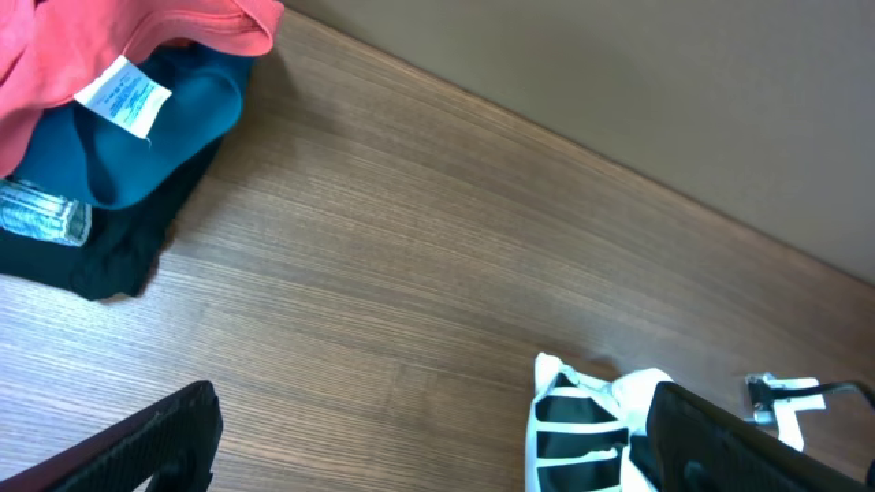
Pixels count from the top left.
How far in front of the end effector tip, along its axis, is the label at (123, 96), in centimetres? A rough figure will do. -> About 19 cm, forward only.
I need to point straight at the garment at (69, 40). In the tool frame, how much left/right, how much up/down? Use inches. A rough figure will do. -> Go 7 in to the left and 3 in up.
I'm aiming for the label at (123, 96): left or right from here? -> That's left.
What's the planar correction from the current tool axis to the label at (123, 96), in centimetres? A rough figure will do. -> To line the gripper up with the label at (123, 96) in its own frame, it should move 18 cm to the left and 4 cm up.
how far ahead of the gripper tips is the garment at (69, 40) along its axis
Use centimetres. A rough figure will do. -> Looks like 18 cm.
